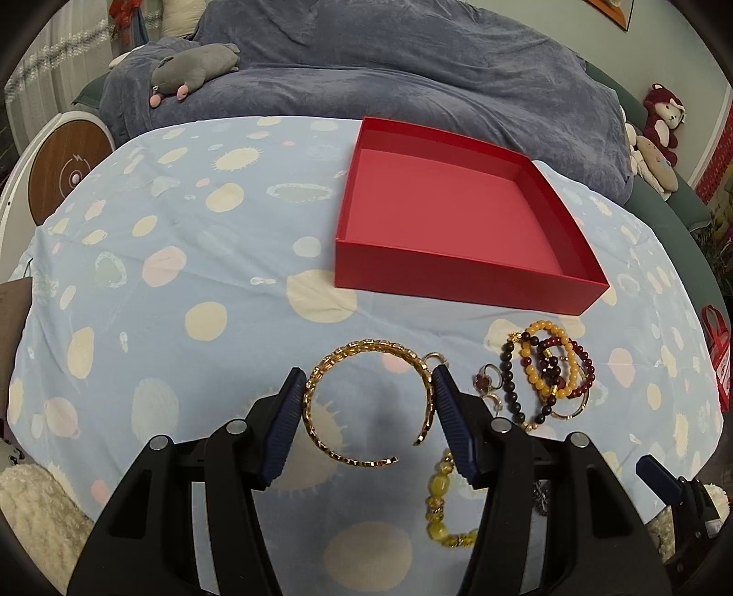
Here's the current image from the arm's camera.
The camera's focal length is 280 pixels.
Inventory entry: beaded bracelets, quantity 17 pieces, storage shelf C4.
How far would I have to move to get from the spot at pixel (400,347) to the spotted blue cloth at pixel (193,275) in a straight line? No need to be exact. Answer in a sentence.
It comes to 179 mm.
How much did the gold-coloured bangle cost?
Can't tell from the photo.
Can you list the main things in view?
Open box, spotted cloth, beaded bracelets, gold-coloured bangle, rings, sofa, stuffed toys, black gripper
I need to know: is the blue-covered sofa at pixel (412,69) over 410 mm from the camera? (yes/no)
Yes
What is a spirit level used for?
It is used to check whether a surface is perfectly horizontal or vertical.
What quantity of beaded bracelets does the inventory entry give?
17 pieces
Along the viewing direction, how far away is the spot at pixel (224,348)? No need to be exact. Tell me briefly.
About 171 mm from the camera.
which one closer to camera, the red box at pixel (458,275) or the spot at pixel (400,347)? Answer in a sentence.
The spot at pixel (400,347) is closest.
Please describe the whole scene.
A black gripper holds an open gold-coloured bangle above a table covered with a pale blue spotted cloth. An empty red box and several pieces of jewellery, including beaded bracelets, lie on the cloth. Behind the table is a sofa with a blue-grey cover and some stuffed toys on it.
